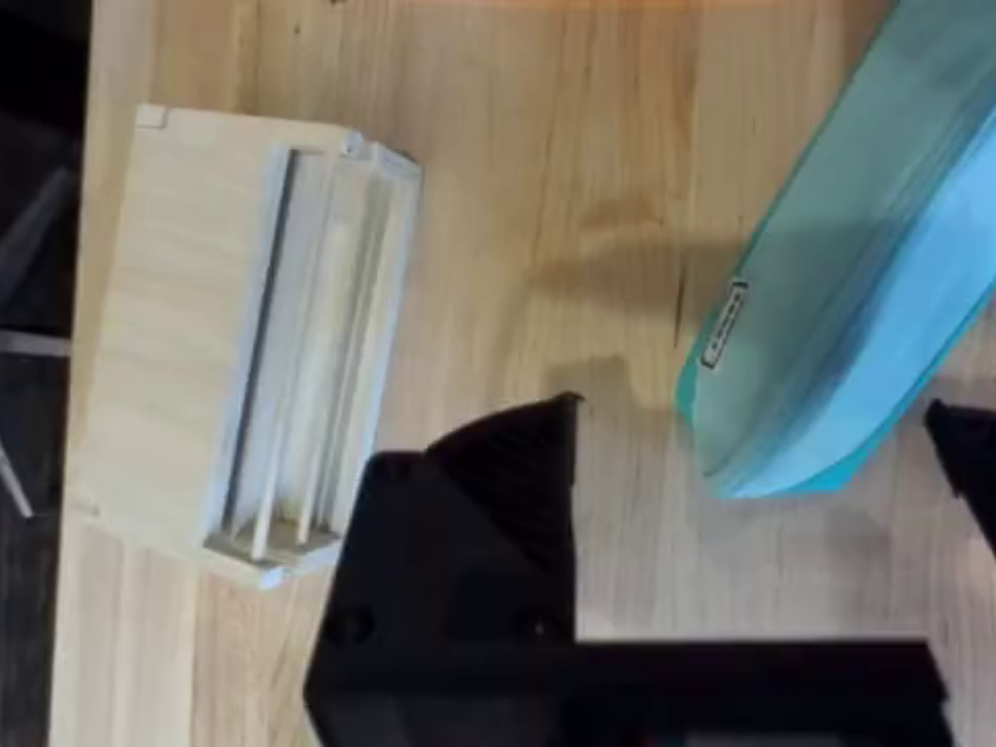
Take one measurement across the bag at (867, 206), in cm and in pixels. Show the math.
Actual size: about 7.7 cm
Edge pixels: (797, 163), (995, 285)
Size in pixels = sqrt((995 - 797)^2 + (285 - 163)^2) = 233 px
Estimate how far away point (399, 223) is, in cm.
34.2
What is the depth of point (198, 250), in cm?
31.2
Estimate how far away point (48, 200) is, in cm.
127.6
